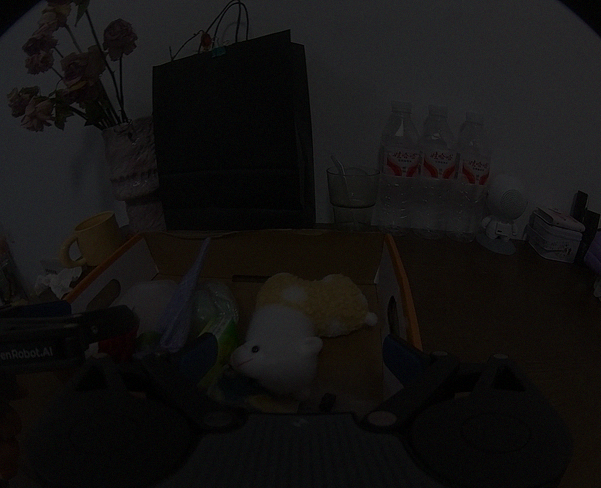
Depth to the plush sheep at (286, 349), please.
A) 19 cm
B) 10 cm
A
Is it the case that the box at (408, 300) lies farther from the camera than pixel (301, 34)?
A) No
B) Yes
A
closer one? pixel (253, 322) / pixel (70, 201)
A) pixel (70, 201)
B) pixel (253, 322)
B
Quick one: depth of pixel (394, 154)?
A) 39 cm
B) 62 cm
A
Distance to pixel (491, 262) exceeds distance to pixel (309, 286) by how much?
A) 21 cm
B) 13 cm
B
